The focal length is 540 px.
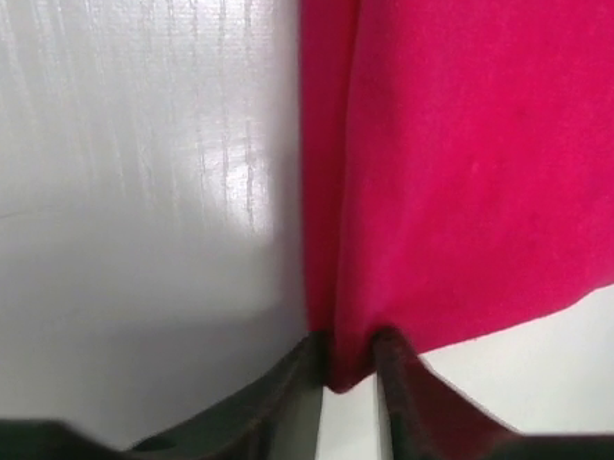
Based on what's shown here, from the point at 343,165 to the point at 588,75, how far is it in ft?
0.279

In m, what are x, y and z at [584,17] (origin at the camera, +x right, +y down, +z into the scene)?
(0.077, -0.059, 0.146)

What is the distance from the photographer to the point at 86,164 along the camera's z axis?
0.108 metres

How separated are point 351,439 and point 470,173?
0.302 feet

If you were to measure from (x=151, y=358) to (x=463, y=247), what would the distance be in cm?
8.9

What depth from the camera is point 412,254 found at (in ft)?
0.474

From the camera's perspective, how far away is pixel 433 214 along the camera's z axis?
5.67 inches

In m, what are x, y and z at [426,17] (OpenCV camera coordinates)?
(0.026, -0.047, 0.121)

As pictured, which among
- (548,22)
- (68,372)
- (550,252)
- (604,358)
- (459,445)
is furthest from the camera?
(604,358)

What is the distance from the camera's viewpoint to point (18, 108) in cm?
10.1

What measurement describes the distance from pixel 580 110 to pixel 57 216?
0.144 metres

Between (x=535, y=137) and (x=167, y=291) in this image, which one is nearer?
(x=167, y=291)

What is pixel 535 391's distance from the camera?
0.716ft

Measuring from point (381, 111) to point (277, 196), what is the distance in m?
0.031

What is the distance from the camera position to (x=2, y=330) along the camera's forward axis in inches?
4.35

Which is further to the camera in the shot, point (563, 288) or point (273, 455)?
point (563, 288)

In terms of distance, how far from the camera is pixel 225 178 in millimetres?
122

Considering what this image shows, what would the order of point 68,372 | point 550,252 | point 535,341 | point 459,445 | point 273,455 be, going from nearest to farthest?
point 459,445 < point 273,455 < point 68,372 < point 550,252 < point 535,341

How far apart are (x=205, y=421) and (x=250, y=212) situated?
0.183ft

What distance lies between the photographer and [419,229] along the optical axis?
0.143 m

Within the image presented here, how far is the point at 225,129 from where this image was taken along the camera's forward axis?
0.390 feet

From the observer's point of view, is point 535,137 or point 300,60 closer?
point 300,60

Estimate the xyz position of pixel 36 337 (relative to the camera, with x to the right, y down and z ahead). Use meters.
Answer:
(-0.054, 0.022, 0.114)
